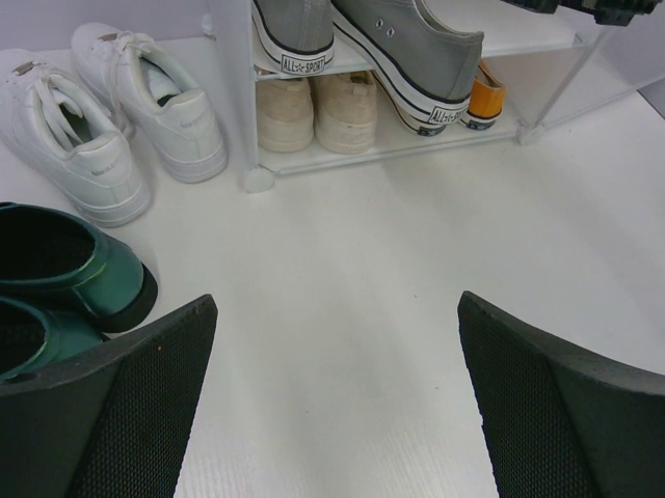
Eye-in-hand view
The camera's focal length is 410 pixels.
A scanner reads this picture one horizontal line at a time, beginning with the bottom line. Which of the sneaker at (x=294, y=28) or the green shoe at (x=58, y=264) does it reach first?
The green shoe
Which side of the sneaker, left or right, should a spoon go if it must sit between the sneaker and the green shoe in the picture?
Left
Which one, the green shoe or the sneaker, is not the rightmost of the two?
The green shoe
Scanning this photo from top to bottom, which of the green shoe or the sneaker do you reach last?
The green shoe
